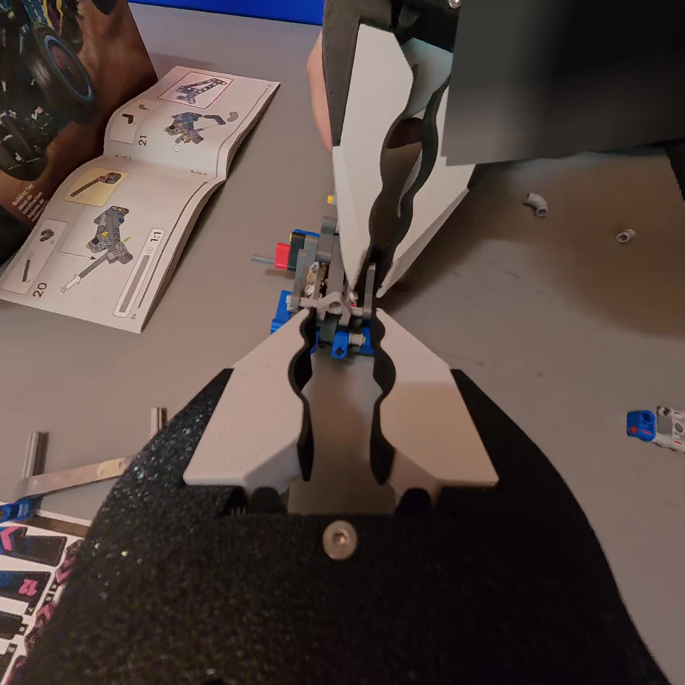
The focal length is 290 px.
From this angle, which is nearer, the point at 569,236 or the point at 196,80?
the point at 569,236

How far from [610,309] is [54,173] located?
388 millimetres

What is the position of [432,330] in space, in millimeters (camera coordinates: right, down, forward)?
(56, -7, 180)

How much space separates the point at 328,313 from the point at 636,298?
0.209 meters

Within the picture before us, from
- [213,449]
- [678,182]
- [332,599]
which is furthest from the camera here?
[678,182]

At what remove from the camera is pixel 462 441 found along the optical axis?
0.237ft

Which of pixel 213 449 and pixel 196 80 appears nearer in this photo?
pixel 213 449

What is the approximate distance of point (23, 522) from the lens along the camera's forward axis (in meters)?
0.135

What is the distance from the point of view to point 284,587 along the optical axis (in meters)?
0.045

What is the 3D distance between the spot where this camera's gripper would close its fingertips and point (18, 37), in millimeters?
245

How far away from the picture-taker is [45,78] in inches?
7.15

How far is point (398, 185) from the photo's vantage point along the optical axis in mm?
228

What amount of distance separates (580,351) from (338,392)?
15.1cm

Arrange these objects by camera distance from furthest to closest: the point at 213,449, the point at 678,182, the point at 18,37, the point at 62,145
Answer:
1. the point at 678,182
2. the point at 62,145
3. the point at 18,37
4. the point at 213,449

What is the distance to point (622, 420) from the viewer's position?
161 millimetres

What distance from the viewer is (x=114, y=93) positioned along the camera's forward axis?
0.228 m

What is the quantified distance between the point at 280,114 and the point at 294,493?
0.996 ft

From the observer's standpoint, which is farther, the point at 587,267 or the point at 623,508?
the point at 587,267

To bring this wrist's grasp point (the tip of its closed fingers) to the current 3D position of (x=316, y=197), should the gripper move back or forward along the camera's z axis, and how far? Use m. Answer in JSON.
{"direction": "forward", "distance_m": 0.068}

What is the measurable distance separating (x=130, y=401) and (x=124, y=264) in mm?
91

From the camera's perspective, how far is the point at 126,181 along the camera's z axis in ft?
0.686

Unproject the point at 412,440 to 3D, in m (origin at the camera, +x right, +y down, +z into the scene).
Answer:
(0.018, 0.025, 0.072)

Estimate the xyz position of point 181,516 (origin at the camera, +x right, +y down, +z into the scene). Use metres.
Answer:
(-0.032, 0.034, 0.057)

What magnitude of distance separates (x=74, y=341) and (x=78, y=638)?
182 millimetres

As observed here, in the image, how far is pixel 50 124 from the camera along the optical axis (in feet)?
0.623

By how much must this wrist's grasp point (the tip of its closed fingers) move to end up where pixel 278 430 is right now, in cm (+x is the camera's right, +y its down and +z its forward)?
(-1.7, 3.7, -7.8)

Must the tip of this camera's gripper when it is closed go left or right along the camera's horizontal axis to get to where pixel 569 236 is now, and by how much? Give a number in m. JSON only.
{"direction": "right", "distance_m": 0.167}
